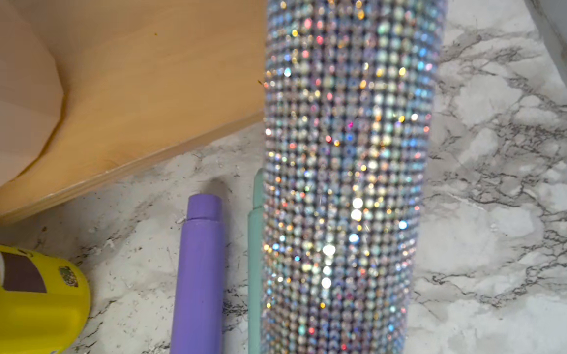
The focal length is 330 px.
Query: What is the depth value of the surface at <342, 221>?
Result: 6.3cm
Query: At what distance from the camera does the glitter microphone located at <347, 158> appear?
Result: 6.2cm
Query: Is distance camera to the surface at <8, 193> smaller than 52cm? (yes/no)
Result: yes
